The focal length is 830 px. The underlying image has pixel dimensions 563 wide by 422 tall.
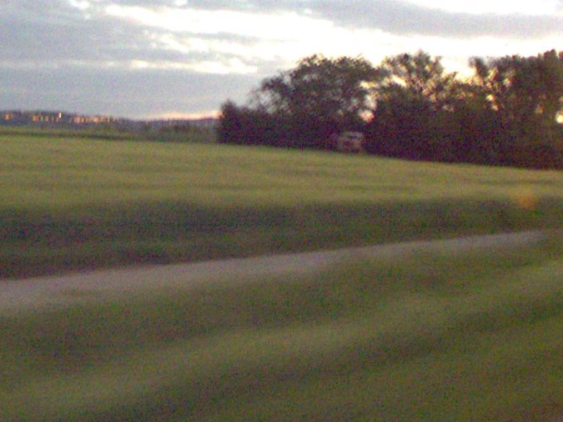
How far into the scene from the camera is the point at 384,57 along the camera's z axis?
80.6 meters

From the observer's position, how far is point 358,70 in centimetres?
7474

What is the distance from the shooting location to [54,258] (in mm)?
13108

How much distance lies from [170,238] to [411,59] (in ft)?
212

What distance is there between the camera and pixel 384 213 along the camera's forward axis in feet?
69.8

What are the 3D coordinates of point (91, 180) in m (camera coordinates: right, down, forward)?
(-4.76, -0.72, 20.32)

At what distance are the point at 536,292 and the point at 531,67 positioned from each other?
225 ft

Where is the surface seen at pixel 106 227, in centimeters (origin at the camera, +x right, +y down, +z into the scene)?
(-322, 30, 1500)

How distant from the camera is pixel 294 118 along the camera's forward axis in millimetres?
79074

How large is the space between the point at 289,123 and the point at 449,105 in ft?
49.7

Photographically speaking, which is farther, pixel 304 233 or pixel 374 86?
pixel 374 86

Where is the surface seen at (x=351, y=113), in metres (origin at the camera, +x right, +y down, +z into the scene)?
(6.47, -8.87, 79.16)

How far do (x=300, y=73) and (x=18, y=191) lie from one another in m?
64.2

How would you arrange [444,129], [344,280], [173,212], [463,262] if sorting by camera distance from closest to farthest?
[344,280], [463,262], [173,212], [444,129]

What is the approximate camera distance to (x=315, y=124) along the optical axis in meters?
78.1

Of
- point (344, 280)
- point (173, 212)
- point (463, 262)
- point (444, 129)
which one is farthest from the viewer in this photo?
point (444, 129)

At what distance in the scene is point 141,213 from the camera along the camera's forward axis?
16427 millimetres

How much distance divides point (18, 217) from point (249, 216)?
18.0 feet

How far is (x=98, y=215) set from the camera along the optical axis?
625 inches

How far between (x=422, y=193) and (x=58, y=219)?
1294 cm

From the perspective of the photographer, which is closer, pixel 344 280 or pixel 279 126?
pixel 344 280

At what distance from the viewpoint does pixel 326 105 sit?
76209 millimetres
